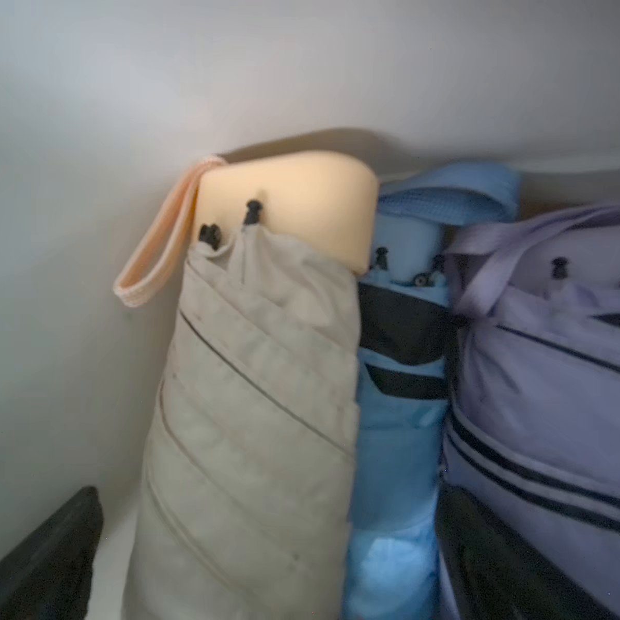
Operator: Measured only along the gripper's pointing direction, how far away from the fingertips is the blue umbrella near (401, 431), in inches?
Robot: 0.5 inches
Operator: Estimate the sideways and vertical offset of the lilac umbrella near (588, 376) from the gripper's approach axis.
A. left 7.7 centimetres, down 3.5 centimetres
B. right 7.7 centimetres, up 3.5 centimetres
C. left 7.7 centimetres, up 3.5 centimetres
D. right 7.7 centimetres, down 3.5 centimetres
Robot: B.
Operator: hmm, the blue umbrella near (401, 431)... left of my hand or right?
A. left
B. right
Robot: B.
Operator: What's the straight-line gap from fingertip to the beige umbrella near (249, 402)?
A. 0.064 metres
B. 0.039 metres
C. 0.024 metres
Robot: B.
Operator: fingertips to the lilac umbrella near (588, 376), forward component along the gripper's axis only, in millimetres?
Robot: 7 millimetres
